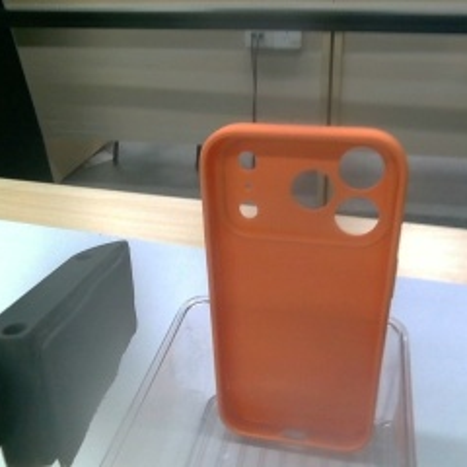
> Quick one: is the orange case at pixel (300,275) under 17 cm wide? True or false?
True.
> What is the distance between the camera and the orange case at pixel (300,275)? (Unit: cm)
17.4 cm.
